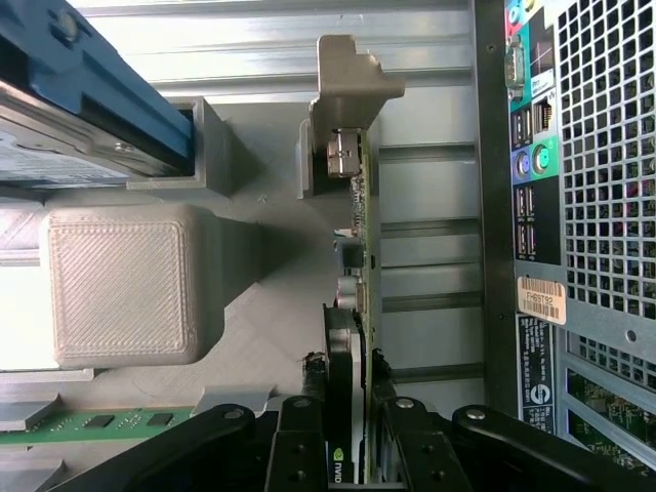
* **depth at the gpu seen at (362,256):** 0.143 meters.
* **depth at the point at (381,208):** 0.216 meters.
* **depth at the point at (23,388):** 0.205 meters.
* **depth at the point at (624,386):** 0.152 meters.
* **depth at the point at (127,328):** 0.069 meters.
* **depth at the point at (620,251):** 0.134 meters.
